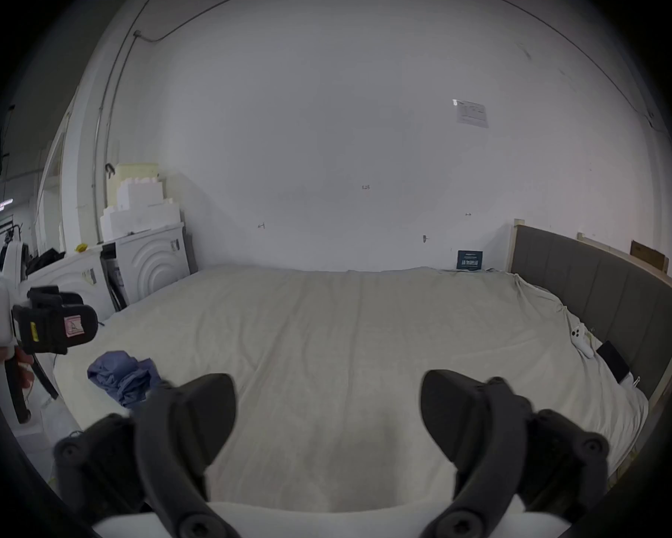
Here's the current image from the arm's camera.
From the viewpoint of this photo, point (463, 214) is 107.7 cm away.
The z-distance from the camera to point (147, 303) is 73.7 cm.
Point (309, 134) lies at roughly 106.4 cm from the camera.
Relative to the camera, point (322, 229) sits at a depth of 122.2 cm.
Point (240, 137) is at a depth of 110.3 cm.
